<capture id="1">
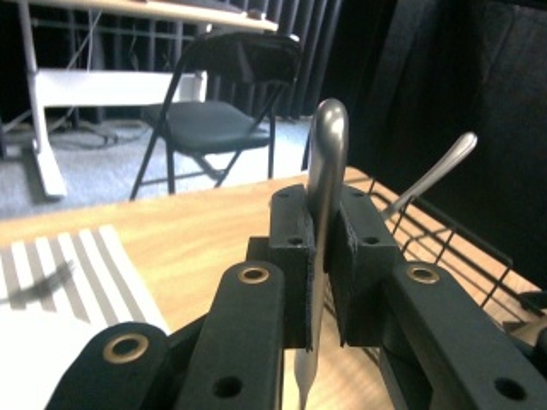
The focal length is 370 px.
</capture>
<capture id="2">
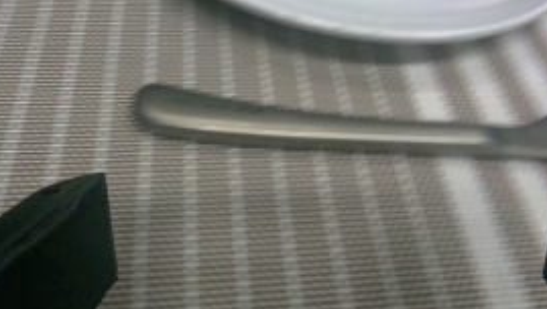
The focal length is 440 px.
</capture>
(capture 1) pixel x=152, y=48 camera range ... 1.84 meters.
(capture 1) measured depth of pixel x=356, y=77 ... 1.45 meters.
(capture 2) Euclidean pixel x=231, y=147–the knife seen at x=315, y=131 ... 0.03 meters.
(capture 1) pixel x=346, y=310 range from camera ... 0.08 meters.
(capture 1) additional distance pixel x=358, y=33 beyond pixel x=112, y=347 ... 1.33 meters.
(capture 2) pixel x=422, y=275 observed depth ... 0.12 meters.
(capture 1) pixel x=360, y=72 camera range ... 1.44 meters.
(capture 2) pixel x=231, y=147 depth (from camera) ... 0.14 meters.
